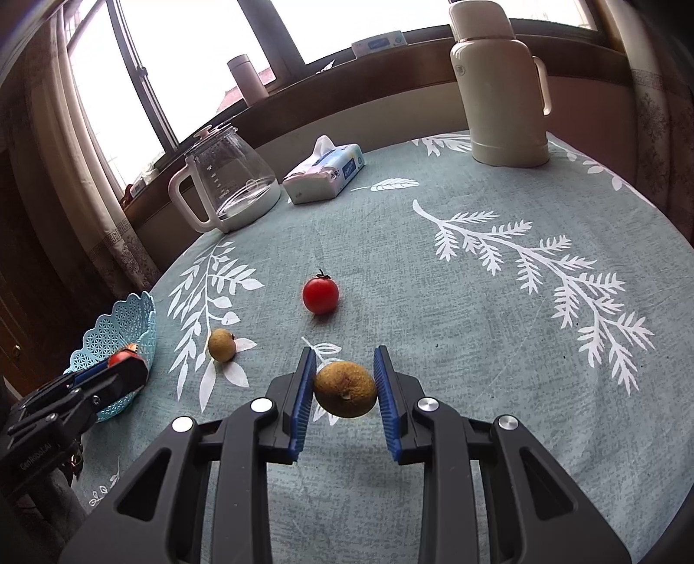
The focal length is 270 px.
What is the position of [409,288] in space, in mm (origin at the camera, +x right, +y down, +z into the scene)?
(48, 2, 198)

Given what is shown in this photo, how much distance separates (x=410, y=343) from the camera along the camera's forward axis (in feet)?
0.54

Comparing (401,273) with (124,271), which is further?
(124,271)

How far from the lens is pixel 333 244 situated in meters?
0.28

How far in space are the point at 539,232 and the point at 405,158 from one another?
29.5 cm

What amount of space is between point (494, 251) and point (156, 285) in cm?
52.6

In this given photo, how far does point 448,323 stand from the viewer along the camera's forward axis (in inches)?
6.40

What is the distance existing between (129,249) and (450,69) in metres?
1.21

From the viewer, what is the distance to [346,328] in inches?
7.64

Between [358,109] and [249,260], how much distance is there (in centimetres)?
45.9

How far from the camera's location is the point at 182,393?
0.667ft

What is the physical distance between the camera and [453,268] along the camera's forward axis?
0.19 meters

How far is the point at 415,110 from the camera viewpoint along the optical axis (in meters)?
0.51

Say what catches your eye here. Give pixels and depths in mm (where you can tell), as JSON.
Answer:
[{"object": "brown longan-like fruit", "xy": [345, 388], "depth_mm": 106}, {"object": "tissue pack", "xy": [323, 174], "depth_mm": 368}, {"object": "glass kettle", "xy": [226, 182]}, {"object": "basket", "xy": [130, 323], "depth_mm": 304}, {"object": "small red tomato", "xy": [320, 295], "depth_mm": 205}, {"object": "cream thermos", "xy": [503, 87], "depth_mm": 215}]

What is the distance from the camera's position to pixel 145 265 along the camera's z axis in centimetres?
86.2

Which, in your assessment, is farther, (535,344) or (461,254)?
(461,254)

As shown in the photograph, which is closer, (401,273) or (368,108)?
(401,273)

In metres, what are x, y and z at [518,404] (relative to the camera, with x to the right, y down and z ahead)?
(0.089, 0.061, 0.107)
